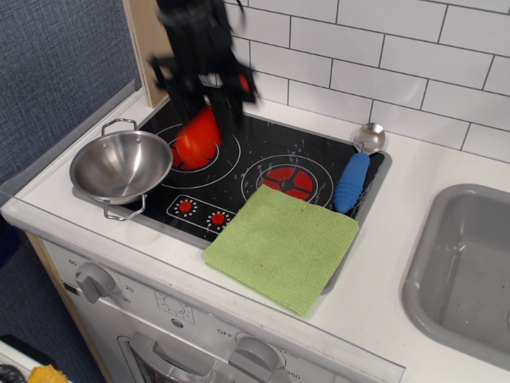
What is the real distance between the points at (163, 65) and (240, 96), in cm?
7.0
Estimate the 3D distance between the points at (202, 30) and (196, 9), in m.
0.019
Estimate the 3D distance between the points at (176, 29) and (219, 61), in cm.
4.3
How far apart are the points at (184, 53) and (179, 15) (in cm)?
3.1
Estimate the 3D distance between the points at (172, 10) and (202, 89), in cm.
7.2
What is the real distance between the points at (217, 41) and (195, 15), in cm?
3.8
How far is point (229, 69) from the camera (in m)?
0.376
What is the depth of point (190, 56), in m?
0.374
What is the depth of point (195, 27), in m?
0.355
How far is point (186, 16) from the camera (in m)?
0.350
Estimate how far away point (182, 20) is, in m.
0.347
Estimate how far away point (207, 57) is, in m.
0.377
